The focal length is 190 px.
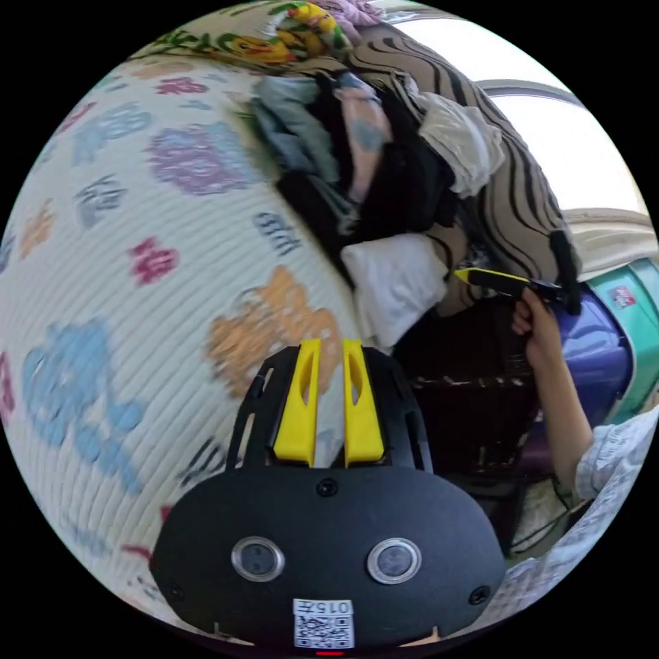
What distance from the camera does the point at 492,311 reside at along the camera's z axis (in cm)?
50.1

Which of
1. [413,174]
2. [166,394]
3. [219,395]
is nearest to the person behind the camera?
[166,394]

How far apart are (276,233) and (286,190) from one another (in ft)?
0.31

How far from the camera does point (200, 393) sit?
0.17m

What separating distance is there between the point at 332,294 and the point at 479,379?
1.348ft

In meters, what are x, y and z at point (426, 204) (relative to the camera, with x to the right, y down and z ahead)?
(0.179, -0.253, 0.291)

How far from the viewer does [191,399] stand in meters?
0.16

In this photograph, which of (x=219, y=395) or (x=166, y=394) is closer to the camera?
(x=166, y=394)

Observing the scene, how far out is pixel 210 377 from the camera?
0.574 feet

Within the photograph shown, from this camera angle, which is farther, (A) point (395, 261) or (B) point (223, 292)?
(A) point (395, 261)

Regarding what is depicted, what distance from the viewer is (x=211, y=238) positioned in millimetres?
183

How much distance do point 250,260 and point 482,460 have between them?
91.3 centimetres

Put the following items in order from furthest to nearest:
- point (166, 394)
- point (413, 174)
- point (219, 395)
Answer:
point (413, 174), point (219, 395), point (166, 394)

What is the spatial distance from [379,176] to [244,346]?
36.4 cm

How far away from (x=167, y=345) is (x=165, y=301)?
4.4cm

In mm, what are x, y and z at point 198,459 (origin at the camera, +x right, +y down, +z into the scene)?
(-138, 126, 145)

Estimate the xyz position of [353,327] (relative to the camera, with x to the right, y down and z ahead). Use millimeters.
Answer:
(37, -19, 354)

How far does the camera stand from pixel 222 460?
164 millimetres

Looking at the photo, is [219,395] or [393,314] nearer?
[219,395]

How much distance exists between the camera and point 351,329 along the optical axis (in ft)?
1.15

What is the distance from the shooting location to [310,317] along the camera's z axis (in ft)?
0.93

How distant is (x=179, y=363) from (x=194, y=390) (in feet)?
0.10

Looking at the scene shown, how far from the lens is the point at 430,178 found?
0.839 ft
